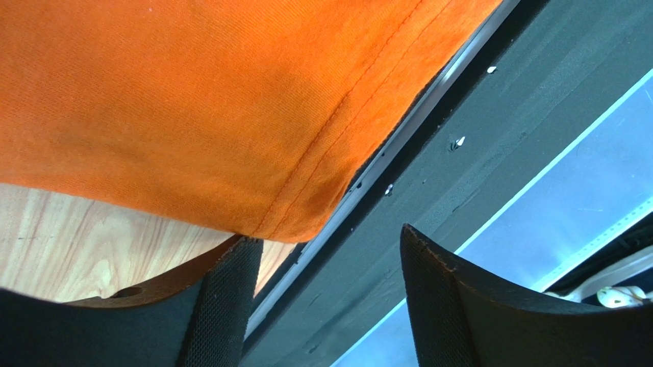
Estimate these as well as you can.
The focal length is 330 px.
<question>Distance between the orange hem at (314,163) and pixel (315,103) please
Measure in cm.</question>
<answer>They're about 2.2 cm apart.</answer>
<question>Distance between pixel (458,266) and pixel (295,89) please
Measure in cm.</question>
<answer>They're about 7.0 cm apart.</answer>
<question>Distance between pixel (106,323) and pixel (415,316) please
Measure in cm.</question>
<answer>They're about 9.8 cm apart.</answer>
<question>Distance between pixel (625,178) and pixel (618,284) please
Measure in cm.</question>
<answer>They're about 61.2 cm apart.</answer>
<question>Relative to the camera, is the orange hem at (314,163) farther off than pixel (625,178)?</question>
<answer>No</answer>
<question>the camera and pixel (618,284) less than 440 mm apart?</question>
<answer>No</answer>
